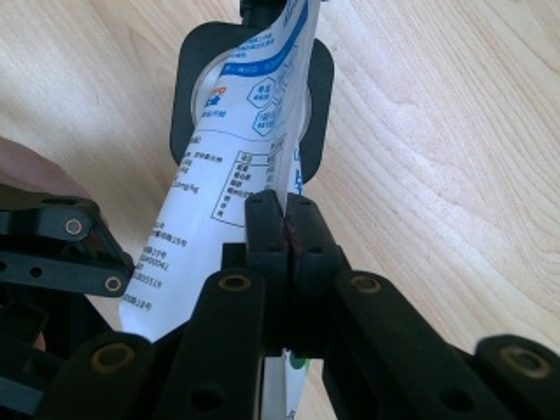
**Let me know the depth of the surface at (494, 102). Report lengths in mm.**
275 mm.

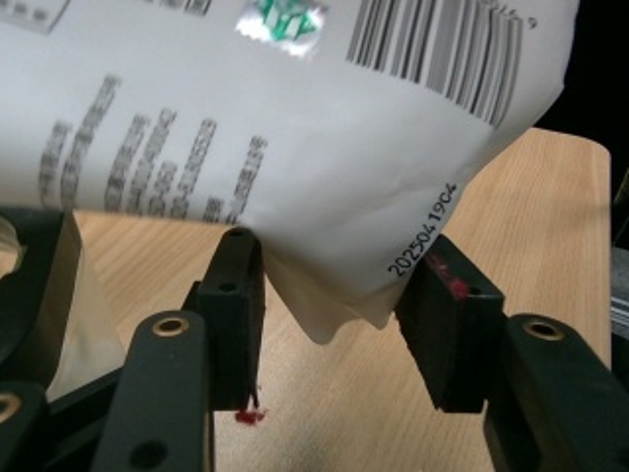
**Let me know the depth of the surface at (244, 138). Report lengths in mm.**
68 mm.

